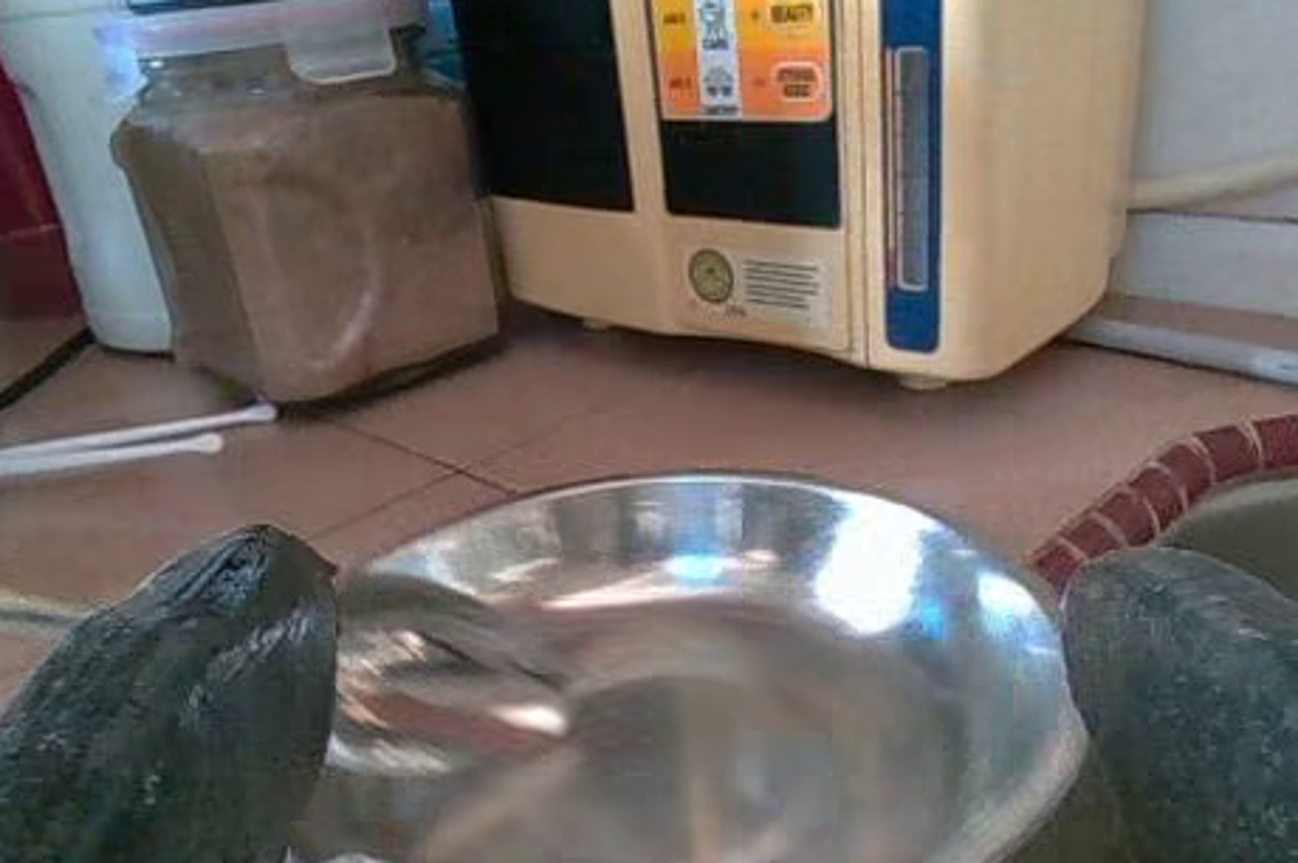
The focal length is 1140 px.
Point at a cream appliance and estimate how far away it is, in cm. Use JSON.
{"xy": [839, 74], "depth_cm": 32.4}
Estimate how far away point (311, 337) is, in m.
0.411
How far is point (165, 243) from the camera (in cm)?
43.2
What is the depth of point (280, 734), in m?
0.085
